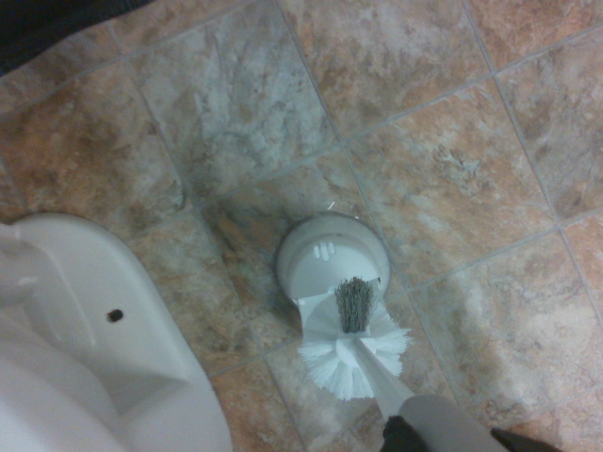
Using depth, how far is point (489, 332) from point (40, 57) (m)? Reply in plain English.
That's roughly 0.644 m.

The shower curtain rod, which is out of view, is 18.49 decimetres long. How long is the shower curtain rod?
The shower curtain rod is 18.49 decimetres long.

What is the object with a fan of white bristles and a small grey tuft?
It is a toilet brush.

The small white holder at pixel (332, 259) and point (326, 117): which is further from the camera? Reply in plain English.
It's point (326, 117).

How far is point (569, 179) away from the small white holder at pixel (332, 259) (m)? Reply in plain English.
Around 0.346 m.

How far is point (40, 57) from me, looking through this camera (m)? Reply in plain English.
It's roughly 0.708 m from the lens.

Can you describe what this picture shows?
A gripper holds a white toilet brush above a round white holder on a brown and grey tiled floor, with part of a toilet at the lower left.

